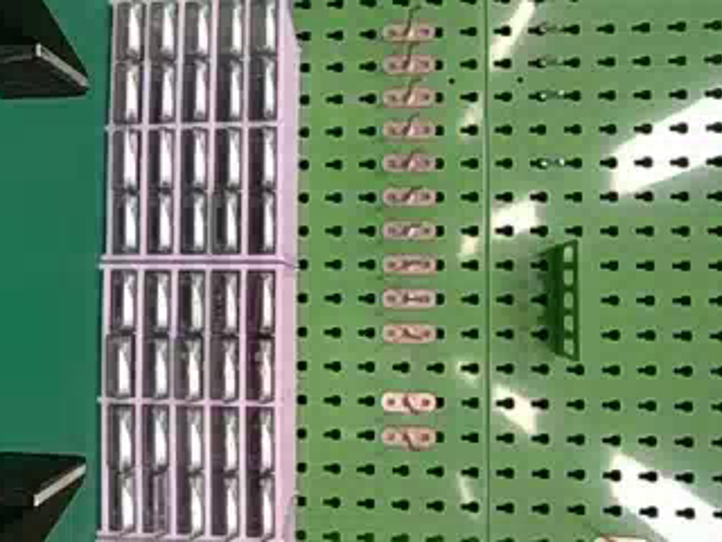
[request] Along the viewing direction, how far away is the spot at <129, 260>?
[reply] 561 mm
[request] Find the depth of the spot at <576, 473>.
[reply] 724 mm
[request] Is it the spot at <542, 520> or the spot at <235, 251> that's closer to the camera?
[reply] The spot at <235, 251>
